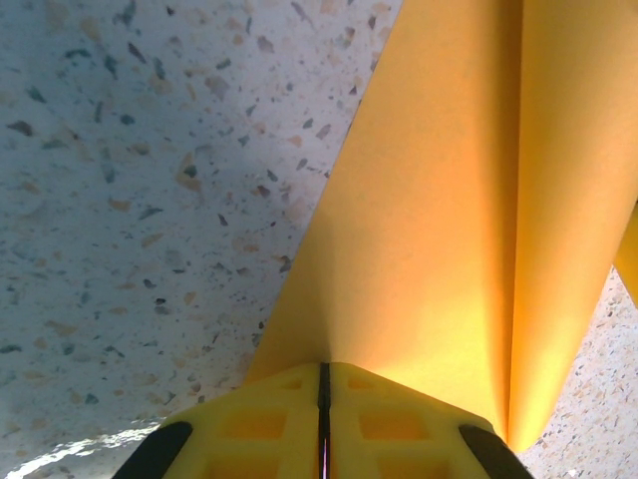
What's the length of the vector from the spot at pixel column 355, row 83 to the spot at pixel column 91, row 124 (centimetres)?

Roughly 4.3 cm in a straight line.

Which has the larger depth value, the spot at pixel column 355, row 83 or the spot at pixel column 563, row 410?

The spot at pixel column 563, row 410 is the farther one.

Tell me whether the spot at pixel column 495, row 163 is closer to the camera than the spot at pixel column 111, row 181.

nope

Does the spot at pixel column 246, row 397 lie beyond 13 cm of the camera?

nope

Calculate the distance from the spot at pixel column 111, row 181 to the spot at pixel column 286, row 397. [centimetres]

Just about 4.8 cm.

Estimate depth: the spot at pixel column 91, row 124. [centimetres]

Somewhere near 5.7 cm.

